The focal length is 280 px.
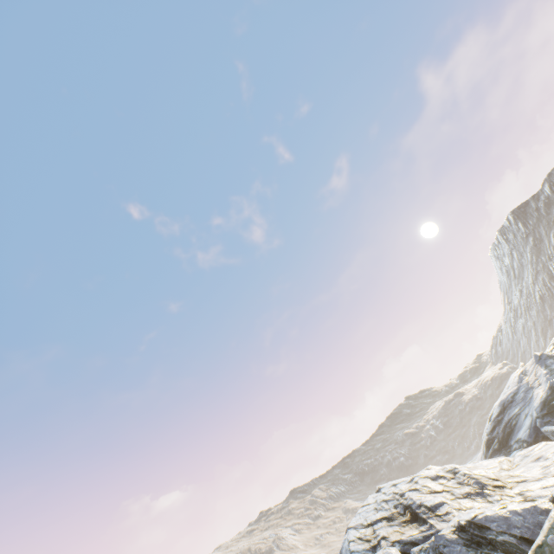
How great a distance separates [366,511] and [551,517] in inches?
529

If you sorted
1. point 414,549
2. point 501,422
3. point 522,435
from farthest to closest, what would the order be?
point 501,422
point 522,435
point 414,549

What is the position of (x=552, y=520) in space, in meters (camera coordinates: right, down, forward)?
(8.36, 7.39, 8.40)

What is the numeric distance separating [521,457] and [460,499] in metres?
9.06

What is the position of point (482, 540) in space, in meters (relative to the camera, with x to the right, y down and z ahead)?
(7.65, 9.81, 10.30)

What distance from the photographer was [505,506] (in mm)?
11148

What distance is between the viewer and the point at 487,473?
54.2 feet

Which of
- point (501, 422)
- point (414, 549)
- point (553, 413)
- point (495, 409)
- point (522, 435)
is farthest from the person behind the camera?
point (495, 409)

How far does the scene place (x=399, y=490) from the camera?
1919cm

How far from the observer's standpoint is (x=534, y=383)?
82.1ft

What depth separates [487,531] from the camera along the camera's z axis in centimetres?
1037

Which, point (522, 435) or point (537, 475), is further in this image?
point (522, 435)

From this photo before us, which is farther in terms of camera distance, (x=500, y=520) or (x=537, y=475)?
(x=537, y=475)

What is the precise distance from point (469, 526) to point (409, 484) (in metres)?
9.58

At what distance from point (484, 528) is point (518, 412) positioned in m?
20.8

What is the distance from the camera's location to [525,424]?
2345 centimetres

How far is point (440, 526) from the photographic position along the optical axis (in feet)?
43.7

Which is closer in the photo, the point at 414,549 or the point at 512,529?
the point at 512,529

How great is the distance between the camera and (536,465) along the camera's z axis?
1645cm

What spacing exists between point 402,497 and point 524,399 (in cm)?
1699

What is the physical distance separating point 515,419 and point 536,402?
5.19 metres

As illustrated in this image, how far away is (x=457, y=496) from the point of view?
1554 cm

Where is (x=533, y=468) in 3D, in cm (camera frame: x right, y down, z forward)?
(1510, 1128, 1630)
